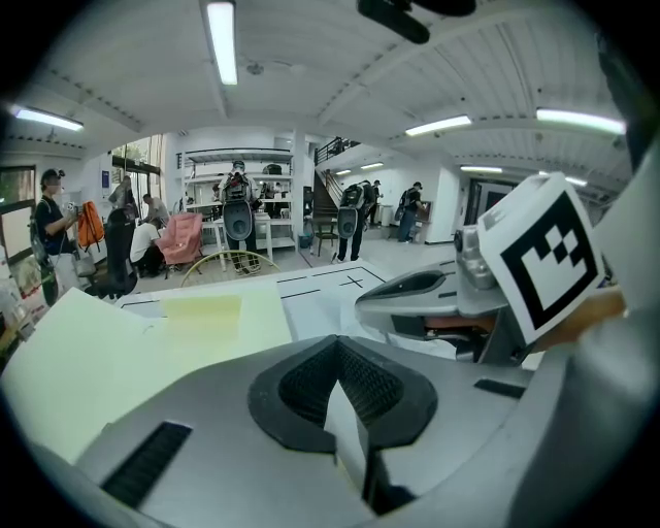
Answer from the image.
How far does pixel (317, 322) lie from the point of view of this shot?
about 0.27 m

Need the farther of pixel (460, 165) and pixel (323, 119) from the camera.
pixel (460, 165)

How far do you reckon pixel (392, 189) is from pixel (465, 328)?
about 5.84 m

